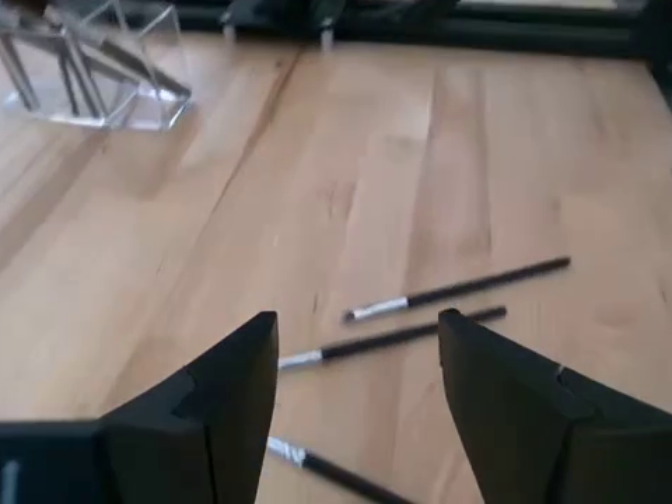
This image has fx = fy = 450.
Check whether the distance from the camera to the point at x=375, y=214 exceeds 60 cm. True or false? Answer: False
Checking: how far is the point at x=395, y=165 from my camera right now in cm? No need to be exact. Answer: 34 cm
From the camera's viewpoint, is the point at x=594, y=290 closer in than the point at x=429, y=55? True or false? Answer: True
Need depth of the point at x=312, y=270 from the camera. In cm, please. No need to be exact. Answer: 27 cm
